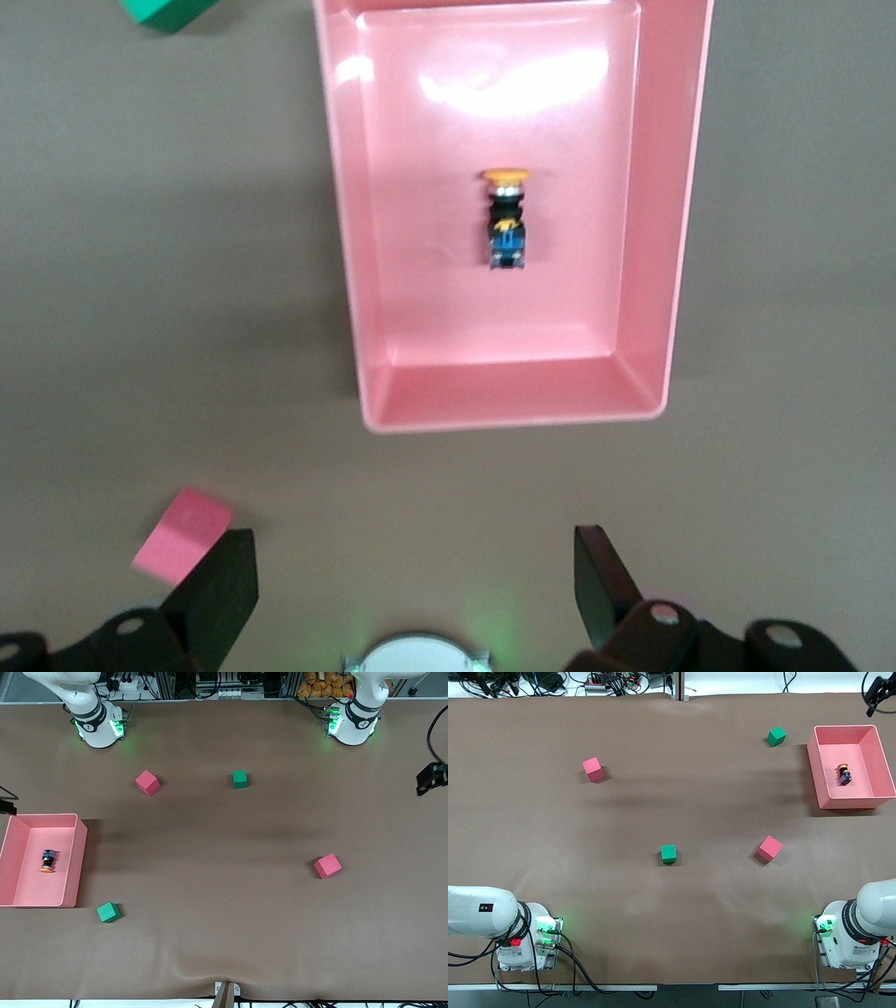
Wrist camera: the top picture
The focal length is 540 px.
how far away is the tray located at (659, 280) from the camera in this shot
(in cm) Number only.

42.4

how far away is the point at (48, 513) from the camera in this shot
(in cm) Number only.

58.1

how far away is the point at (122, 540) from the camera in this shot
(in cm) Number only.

59.8

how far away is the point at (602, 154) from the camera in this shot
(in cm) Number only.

45.0

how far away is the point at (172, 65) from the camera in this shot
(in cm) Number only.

42.1

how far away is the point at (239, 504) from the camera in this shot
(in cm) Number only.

58.1

